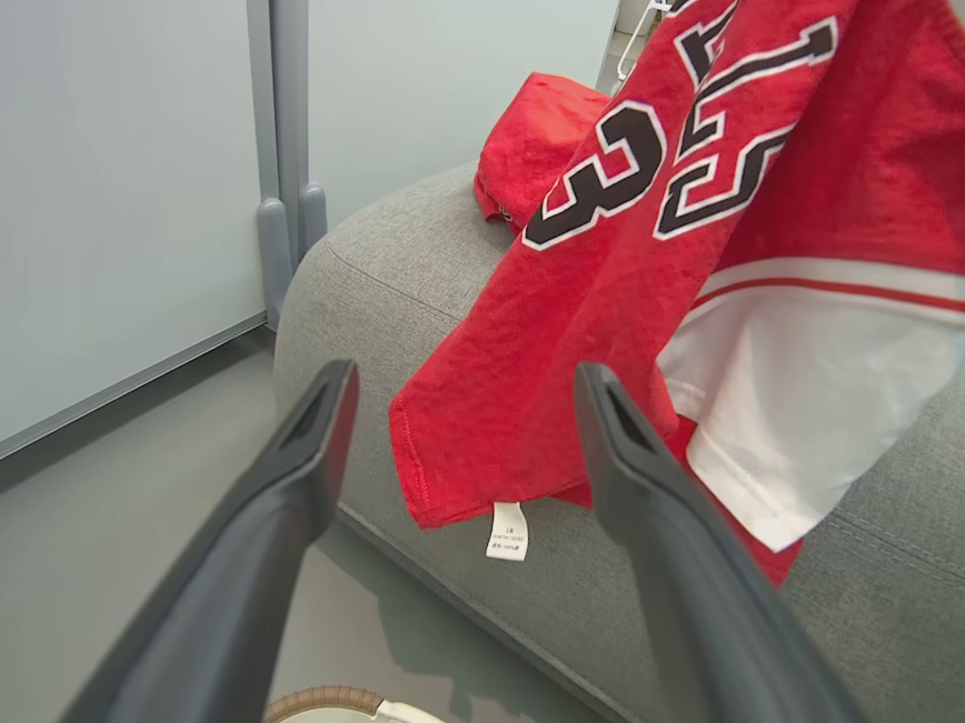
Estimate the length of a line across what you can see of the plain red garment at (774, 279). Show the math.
Real size ~ 16.2 cm
Endpoints: (581, 143), (934, 392)
Apparent size = sqrt((934 - 581)**2 + (392 - 143)**2) = 432 px
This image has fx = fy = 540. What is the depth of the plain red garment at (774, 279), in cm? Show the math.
Depth = focal length * real size / apparent size = 540 * 16.2 / 432 = 20.2 cm
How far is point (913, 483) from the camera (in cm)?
26.9
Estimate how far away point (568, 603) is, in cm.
34.7
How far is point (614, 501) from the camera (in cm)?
8.3
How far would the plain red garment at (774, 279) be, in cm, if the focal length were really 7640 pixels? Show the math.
Depth = focal length * real size / apparent size = 7640 * 16.2 / 432 = 286.5 cm
